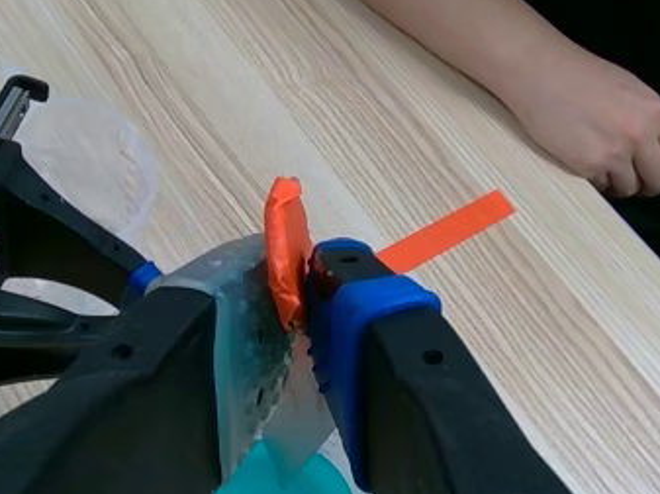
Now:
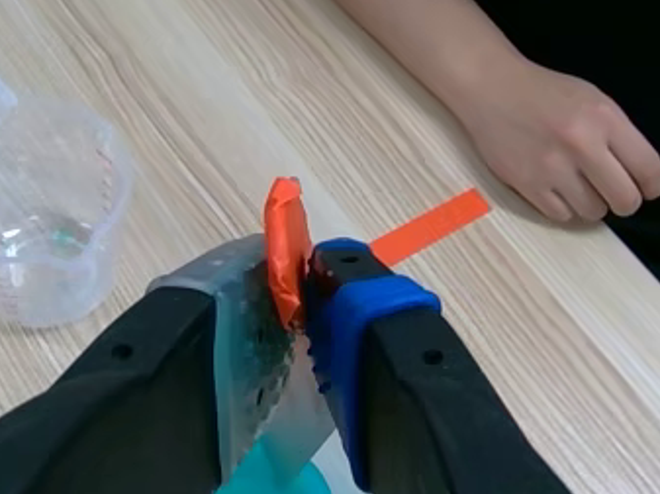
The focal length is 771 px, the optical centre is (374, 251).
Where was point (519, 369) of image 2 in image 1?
[543, 373]
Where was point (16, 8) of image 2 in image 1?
[40, 8]
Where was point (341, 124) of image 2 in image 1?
[364, 124]
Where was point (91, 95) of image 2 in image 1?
[114, 94]
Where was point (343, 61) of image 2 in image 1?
[366, 61]
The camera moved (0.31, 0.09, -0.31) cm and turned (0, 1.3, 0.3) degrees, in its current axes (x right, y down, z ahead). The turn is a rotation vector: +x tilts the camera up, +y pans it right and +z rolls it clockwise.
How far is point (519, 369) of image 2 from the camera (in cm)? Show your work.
In image 1: (543, 373)
Lens distortion: small
With the camera's turn undone = (543, 373) rotated by (0, -1.3, -0.3) degrees = (525, 372)
Disparity in x = 525 − 519 = 6 px, too small to triangulate
Depth ≈ 45.0 cm
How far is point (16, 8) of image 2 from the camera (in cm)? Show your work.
In image 1: (40, 8)
Lens distortion: small
With the camera's turn undone = (40, 8) rotated by (0, -1.3, -0.3) degrees = (18, 7)
Disparity in x = 18 − 16 = 2 px, too small to triangulate
Depth ≈ 50.4 cm
